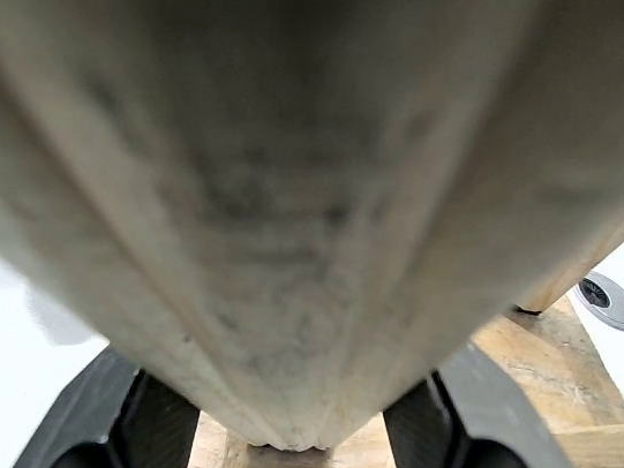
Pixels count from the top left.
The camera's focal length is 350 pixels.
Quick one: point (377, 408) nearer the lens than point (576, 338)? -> yes
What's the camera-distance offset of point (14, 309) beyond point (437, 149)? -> 4.6 inches
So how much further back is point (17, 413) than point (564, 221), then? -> 3.3 inches
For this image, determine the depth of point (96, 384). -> 2.3 inches
